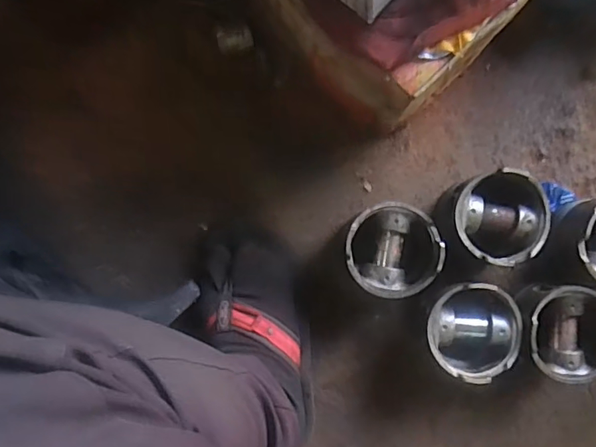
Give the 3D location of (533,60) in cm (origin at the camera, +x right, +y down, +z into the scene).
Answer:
(27.0, -18.7, 57.4)

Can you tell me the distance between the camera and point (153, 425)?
19.9 centimetres

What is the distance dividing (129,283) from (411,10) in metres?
0.403

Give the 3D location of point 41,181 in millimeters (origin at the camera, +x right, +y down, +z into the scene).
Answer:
(-295, -48, 579)

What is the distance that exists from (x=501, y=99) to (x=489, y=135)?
4.3 cm

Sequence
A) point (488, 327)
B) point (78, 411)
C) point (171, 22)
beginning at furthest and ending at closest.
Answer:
point (171, 22) > point (488, 327) > point (78, 411)

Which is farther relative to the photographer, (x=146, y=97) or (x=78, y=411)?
(x=146, y=97)

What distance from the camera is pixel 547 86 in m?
0.576

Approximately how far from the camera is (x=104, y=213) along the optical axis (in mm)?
570

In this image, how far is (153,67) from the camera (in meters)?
0.566

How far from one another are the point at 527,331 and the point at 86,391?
0.445m

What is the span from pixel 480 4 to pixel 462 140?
0.198 metres

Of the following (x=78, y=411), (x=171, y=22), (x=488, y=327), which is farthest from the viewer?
(x=171, y=22)

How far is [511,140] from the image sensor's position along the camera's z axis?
57.5 centimetres

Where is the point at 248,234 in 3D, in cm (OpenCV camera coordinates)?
(-5.5, 1.3, 56.3)

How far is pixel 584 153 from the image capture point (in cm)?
57.8

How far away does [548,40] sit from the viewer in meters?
0.577

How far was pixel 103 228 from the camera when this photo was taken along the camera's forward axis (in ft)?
1.877

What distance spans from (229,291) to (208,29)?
0.294 metres

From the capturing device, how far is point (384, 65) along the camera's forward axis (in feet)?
1.304

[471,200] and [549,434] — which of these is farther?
[549,434]

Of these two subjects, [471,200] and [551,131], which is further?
[551,131]

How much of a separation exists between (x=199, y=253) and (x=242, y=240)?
5.0 centimetres
